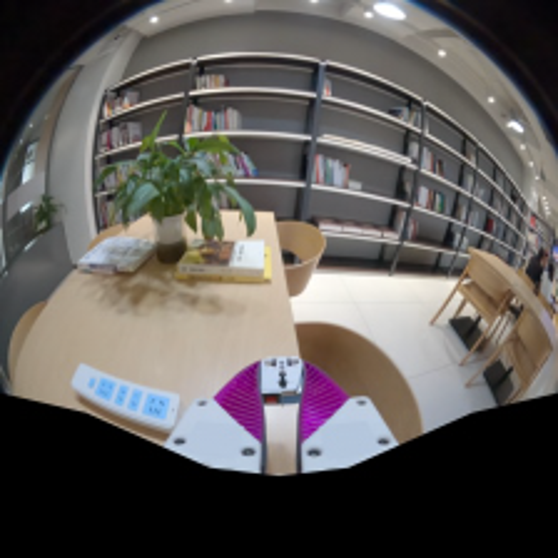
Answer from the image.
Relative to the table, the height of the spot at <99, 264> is 2.9 cm.
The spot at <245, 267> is 4.0 cm above the table.
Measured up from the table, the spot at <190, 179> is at 23.9 cm.
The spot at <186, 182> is 23.6 cm above the table.
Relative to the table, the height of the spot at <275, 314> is 0.0 cm.
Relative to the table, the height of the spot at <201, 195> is 21.0 cm.
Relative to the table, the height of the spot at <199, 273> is 2.3 cm.
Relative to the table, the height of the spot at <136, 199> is 21.2 cm.
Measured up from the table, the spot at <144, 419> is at 3.0 cm.
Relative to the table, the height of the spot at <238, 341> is 0.0 cm.
